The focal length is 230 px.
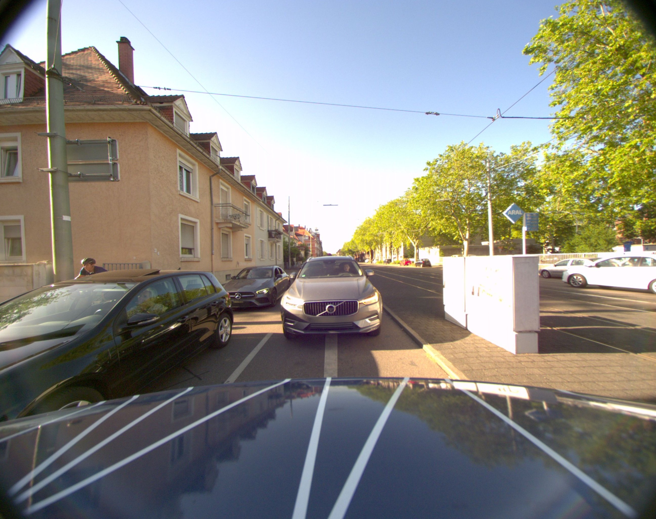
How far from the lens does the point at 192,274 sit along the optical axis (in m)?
12.1

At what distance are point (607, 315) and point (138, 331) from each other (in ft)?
31.8

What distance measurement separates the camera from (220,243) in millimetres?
15190

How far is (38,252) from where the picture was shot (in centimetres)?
927

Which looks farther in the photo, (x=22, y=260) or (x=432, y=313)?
(x=22, y=260)

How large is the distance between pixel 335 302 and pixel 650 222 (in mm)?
59471

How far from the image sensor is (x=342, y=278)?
6.18m

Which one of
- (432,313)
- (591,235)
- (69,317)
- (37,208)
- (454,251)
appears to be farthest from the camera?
(454,251)

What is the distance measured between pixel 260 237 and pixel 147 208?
14.5 meters

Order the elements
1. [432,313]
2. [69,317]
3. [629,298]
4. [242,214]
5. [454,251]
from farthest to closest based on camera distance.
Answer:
[454,251]
[242,214]
[629,298]
[432,313]
[69,317]

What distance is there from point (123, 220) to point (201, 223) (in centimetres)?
398

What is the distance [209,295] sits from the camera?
13.9ft

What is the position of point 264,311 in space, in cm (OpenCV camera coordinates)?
(-222, 169, 791)

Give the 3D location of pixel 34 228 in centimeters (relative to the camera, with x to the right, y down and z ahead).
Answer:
(-1183, -134, 924)

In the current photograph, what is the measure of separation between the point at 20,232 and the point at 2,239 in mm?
982

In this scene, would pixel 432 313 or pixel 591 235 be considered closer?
pixel 432 313

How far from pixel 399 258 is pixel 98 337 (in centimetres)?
7428

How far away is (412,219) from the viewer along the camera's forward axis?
40281 millimetres

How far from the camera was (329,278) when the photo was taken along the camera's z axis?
23.9 feet

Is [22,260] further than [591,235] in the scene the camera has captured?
No

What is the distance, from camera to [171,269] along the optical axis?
34.4 feet

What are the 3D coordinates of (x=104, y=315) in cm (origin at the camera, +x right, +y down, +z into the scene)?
(-324, 76, 331)

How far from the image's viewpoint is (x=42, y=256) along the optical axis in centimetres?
927
